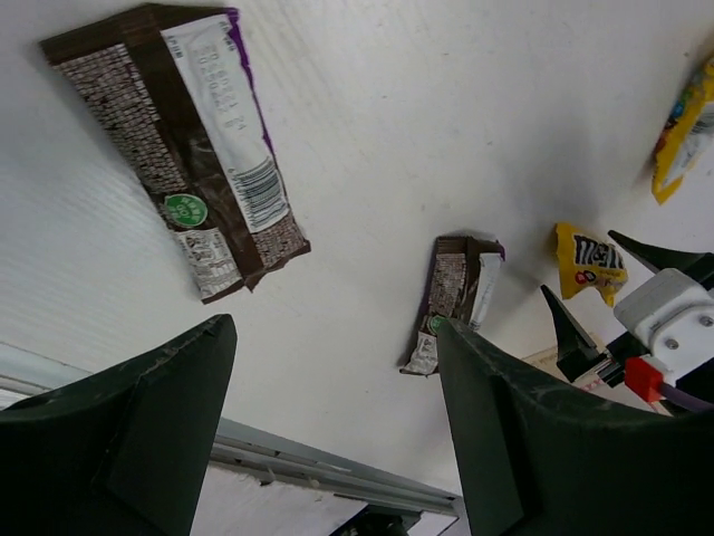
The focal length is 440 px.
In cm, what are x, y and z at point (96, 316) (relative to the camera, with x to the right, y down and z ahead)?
(-11.6, 2.0, 19.9)

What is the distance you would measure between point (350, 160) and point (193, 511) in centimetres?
16.4

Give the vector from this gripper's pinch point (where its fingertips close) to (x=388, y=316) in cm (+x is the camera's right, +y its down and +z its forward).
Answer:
(3.5, 1.5, 17.0)

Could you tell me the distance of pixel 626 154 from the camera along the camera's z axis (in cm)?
35.1

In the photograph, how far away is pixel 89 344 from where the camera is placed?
207 millimetres

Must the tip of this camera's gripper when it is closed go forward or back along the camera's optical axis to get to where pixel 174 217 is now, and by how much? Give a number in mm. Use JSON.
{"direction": "forward", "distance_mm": 25}

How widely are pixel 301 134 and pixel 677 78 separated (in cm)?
30.6

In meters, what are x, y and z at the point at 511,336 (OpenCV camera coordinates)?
(0.170, 0.067, 0.455)

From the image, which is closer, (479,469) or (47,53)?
(479,469)

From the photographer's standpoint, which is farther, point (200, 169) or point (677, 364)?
point (677, 364)

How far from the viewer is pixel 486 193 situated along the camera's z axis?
29.1 cm

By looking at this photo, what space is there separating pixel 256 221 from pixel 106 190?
59 millimetres

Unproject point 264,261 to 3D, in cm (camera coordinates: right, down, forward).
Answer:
(-4.0, -0.5, 20.8)

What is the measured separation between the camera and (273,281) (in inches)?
9.53

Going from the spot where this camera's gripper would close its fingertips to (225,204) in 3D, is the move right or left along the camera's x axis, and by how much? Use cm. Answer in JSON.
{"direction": "left", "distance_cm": 4.4}

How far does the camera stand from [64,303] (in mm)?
188

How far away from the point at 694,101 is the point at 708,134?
0.04 m

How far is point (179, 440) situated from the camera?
0.335 ft

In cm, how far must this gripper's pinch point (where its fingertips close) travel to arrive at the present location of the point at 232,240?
6.6

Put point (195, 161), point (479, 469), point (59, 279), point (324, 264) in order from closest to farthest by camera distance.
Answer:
point (479, 469)
point (195, 161)
point (59, 279)
point (324, 264)

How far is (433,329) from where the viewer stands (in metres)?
0.33

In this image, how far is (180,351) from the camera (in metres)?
0.10

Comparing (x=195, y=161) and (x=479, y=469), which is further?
(x=195, y=161)

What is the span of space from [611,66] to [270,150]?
239mm

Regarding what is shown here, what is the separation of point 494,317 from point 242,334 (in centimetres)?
25.2

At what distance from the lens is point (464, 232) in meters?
0.30

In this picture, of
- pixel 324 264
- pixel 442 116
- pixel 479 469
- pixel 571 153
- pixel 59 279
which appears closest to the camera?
pixel 479 469
